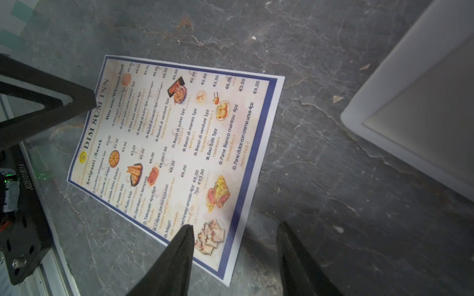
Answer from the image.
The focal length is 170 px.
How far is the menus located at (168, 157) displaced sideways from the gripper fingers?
Left 2.3 in
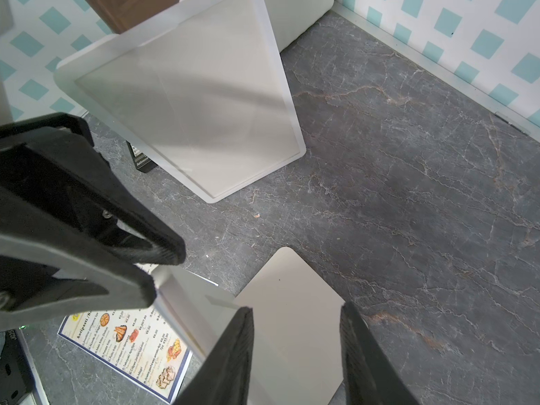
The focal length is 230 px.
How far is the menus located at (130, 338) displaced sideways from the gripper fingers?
Left 9.1 in
